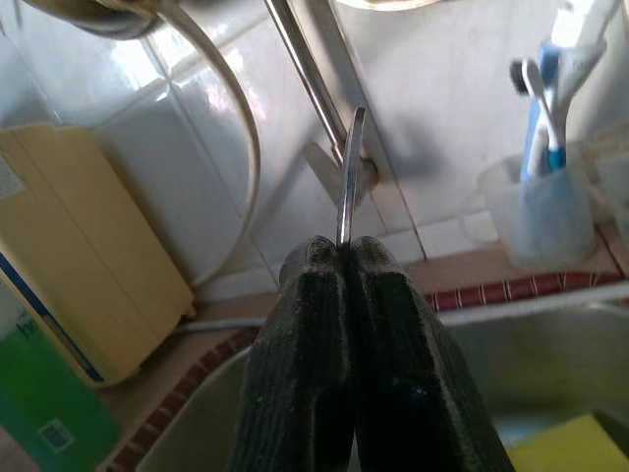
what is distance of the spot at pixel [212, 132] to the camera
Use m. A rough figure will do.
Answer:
It's 0.43 meters away.
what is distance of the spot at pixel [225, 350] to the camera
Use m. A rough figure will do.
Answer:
It's 0.43 meters away.
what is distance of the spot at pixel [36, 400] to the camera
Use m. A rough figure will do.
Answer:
It's 0.31 meters away.
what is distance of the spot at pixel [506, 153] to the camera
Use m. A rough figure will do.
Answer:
It's 0.33 meters away.
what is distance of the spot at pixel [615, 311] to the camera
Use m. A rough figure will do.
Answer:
It's 0.26 meters away.
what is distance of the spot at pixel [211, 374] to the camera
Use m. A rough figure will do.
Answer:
It's 0.41 meters away.
